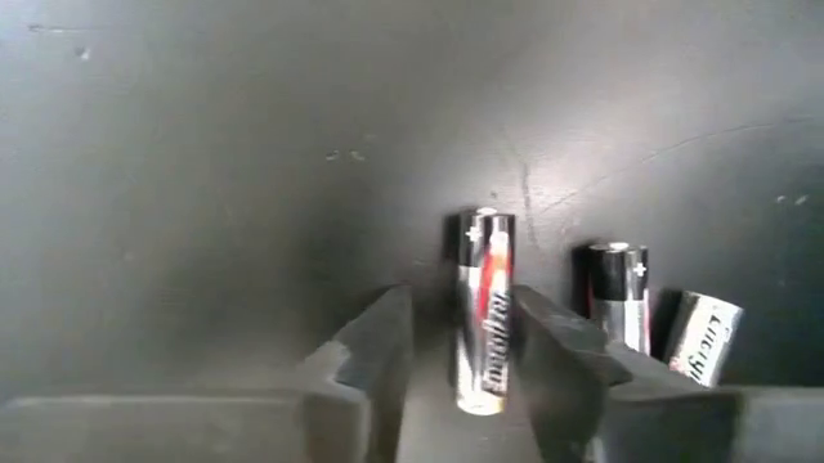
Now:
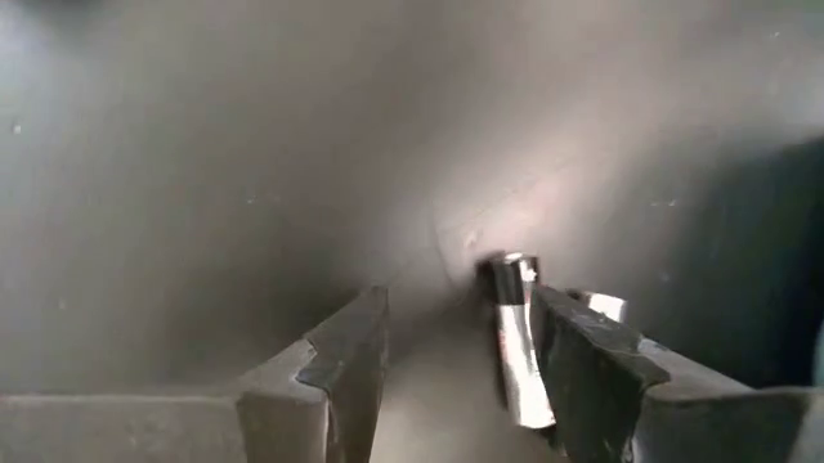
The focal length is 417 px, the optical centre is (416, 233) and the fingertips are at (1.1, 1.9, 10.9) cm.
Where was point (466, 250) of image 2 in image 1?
[561, 233]
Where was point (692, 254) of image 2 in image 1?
[820, 258]
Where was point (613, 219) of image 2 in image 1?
[732, 211]
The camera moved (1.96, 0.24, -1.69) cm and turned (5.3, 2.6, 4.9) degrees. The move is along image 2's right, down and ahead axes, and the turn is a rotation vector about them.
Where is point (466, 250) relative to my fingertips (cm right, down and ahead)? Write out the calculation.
In image 1: (561, 233)
Lens distortion: small
Corrected for the turn = (561, 233) rotated by (-5.3, -2.6, -4.9) degrees = (542, 260)
Shift in x = 542 − 466 = 76 px
Pixels from centre = 542 − 416 = 126 px
Depth = (focal length × move right − pixels from centre × move ahead) / shift = (417 × 1.96 − 126 × (-1.69)) / 76 = (817.32 − (-212.94)) / 76 = 1030.26 / 76 = 13.6 cm
Right of the camera = (x − centre x) × depth / focal length = (466 − 416) × 13.6 / 417 = 1.6 cm
Down from the camera = (y − centre y) × depth / focal length = (250 − 233) × 13.6 / 417 = 0.6 cm
Offset = (right, down, depth) − fingertips = (1.6, 0.6, 13.6) − (1.1, 1.9, 10.9) = (0.5, -1.3, 2.7) cm
Between the fingers? no
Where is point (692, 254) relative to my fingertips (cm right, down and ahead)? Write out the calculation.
In image 1: (820, 258)
Lens distortion: small
Corrected for the turn = (820, 258) rotated by (-5.3, -2.6, -4.9) degrees = (789, 262)
Shift in x = 789 − 692 = 97 px
Pixels from centre = 789 − 416 = 373 px
Depth = (focal length × move right − pixels from centre × move ahead) / shift = (417 × 1.96 − 373 × (-1.69)) / 97 = (817.32 − (-630.37)) / 97 = 1447.69 / 97 = 14.9 cm
Right of the camera = (x − centre x) × depth / focal length = (692 − 416) × 14.9 / 417 = 9.9 cm
Down from the camera = (y − centre y) × depth / focal length = (254 − 233) × 14.9 / 417 = 0.8 cm
Offset = (right, down, depth) − fingertips = (9.9, 0.8, 14.9) − (1.1, 1.9, 10.9) = (8.8, -1.1, 4.0) cm
Between the fingers? no
